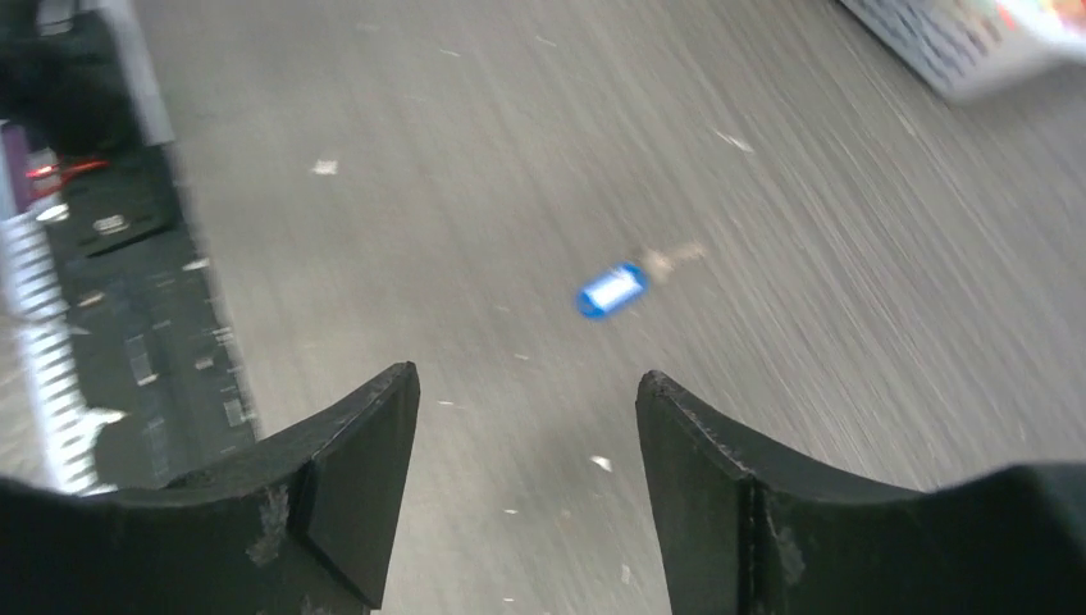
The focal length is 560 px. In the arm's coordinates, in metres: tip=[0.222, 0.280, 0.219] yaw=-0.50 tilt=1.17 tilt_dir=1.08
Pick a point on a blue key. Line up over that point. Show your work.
Blue key: at (612, 291)
Spot straight below the gripper: (534, 439)
Offset right in the image ≈ 0.051 m
Offset up in the image ≈ 0.093 m
Image right, in the arm's axes = (cos(yaw), sin(yaw)) = (cos(-0.50), sin(-0.50)) = (0.878, -0.479)
Image up, in the arm's axes = (-sin(yaw), cos(yaw)) = (0.479, 0.878)
Move = offset right × image right + offset up × image up = 0.051 × (0.878, -0.479) + 0.093 × (0.479, 0.878) = (0.089, 0.057) m
New position = tip + move = (0.222, 0.280) + (0.089, 0.057) = (0.311, 0.337) m
Distance to move = √(0.089² + 0.057²) = 0.106 m
Lined up before the move (within 0.02 m)? 0.106 ≥ 0.02, so no
